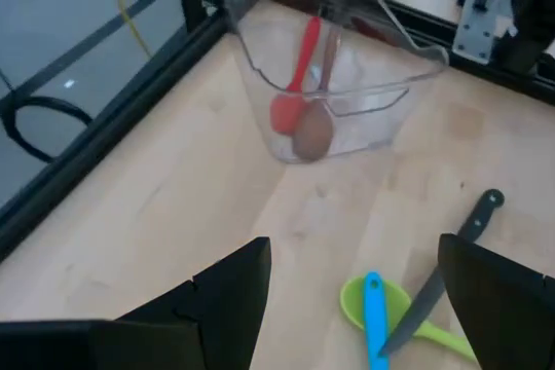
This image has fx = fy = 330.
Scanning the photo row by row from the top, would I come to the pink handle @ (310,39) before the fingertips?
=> Yes.
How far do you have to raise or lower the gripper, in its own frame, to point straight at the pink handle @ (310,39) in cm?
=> Up 9.0 cm.
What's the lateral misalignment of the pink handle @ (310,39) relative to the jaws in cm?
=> Left 2.5 cm.
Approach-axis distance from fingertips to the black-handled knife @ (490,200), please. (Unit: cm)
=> 21.2 cm.
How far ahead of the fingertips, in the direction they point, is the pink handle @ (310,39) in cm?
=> 37.2 cm.
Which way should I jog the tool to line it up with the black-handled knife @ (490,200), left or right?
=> Right.
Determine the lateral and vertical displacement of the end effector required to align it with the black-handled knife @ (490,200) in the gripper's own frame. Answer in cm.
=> Right 15.9 cm / down 7.0 cm.
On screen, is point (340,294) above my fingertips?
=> No.
